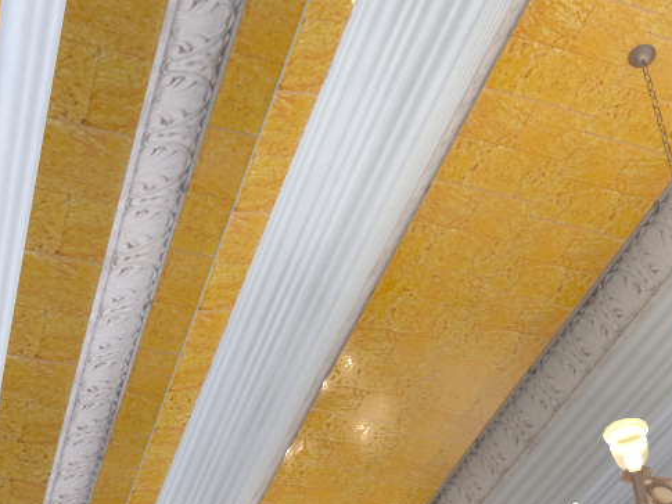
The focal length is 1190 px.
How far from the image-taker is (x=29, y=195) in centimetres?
240

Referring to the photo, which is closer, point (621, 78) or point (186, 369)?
point (186, 369)

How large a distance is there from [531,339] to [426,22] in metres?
2.18

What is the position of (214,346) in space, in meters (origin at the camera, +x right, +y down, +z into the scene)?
(-0.40, 0.31, 3.98)

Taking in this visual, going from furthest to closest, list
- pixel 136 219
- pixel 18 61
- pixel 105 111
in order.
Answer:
pixel 136 219 > pixel 105 111 > pixel 18 61

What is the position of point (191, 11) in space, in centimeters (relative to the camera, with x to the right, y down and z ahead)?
(-30, -49, 272)

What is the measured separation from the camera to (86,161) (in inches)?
116

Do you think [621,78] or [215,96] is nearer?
[215,96]

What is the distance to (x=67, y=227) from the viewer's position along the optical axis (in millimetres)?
3108

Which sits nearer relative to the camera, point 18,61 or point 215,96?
point 18,61

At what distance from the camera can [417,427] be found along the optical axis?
19.1ft

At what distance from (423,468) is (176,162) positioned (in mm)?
3403

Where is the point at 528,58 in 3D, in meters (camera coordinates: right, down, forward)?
(0.66, -0.64, 4.26)

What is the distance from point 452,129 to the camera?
432 centimetres

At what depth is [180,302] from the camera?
3.48m

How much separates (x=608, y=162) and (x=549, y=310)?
0.84 metres

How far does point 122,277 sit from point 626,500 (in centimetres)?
311

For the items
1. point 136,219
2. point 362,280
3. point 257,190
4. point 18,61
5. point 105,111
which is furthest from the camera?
point 362,280

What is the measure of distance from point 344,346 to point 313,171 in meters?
1.61

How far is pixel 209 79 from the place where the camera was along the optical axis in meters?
2.91

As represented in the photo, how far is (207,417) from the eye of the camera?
4.78m

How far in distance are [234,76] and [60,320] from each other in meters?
0.90

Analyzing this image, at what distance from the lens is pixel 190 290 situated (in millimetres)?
3447
